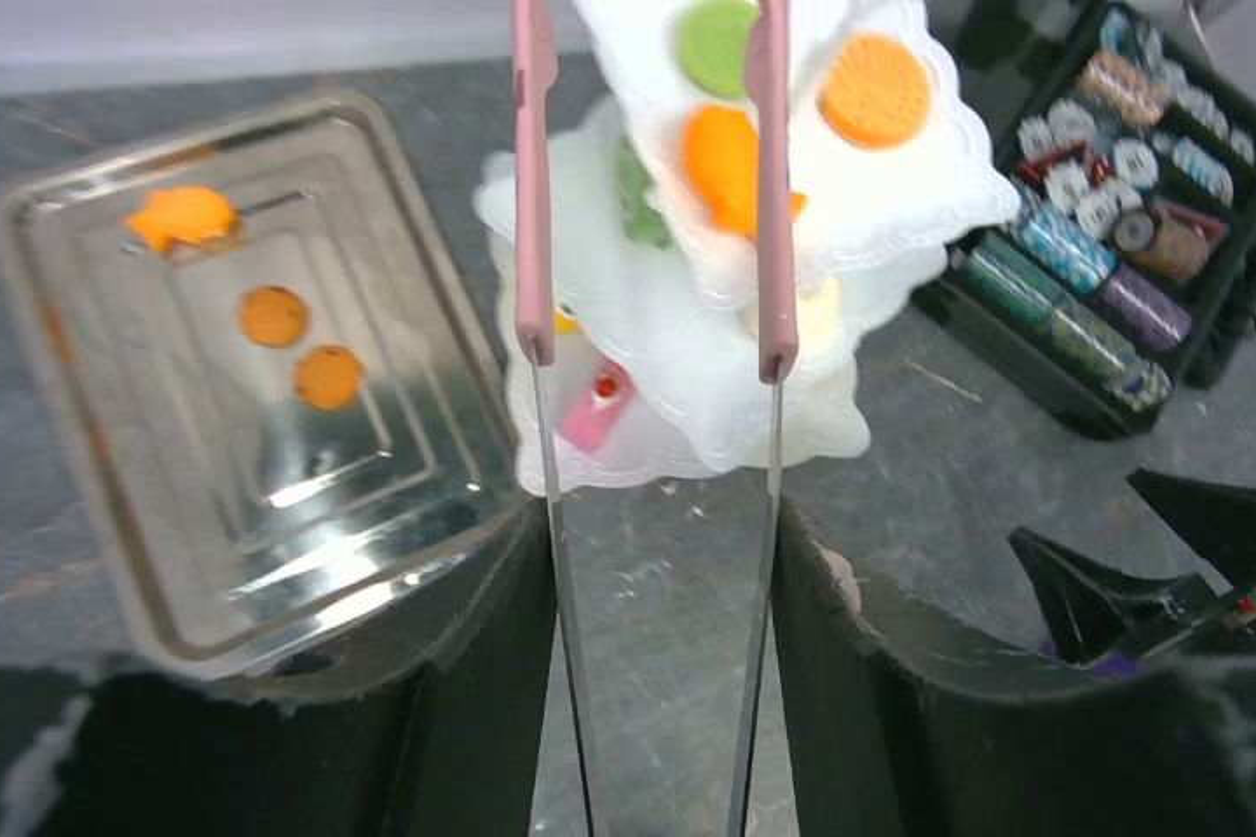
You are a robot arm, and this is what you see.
[INFO] point-to-point distance the round orange cookie @ (330, 370)–the metal tray @ (283, 513) (inches): 4
